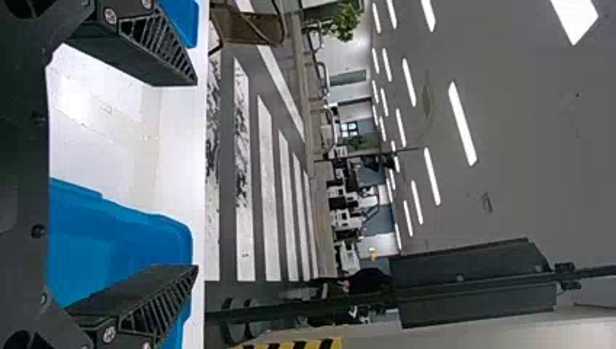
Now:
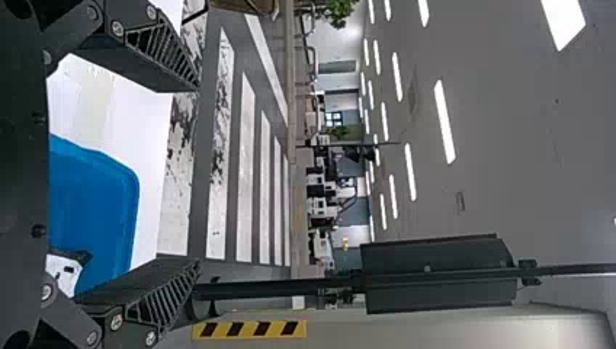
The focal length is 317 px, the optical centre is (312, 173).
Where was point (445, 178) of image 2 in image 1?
[468, 180]
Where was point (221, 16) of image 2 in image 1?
[234, 49]
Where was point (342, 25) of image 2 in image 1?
[349, 38]
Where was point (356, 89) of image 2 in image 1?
[369, 98]
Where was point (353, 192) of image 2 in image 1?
[376, 201]
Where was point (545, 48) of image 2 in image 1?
[558, 43]
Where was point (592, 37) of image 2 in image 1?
[605, 28]
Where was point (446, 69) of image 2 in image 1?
[458, 71]
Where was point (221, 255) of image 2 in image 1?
[252, 276]
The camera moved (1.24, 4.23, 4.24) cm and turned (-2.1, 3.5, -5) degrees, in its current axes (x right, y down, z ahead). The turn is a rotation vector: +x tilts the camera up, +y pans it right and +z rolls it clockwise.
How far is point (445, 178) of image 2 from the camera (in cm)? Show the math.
Same point in image 1: (468, 180)
Lens distortion: small
With the camera's turn undone = (468, 180) rotated by (2.1, -3.5, 5) degrees = (444, 181)
Shift in y = 181 - 178 = 3 px, too small to triangulate
Depth ≈ 473.6 cm
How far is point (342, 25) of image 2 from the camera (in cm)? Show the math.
Same point in image 1: (349, 38)
Lens distortion: small
With the camera's turn undone = (349, 38) rotated by (2.1, -3.5, 5) degrees = (342, 28)
Shift in y = 28 - 25 = 3 px, too small to triangulate
Depth ≈ 802.7 cm
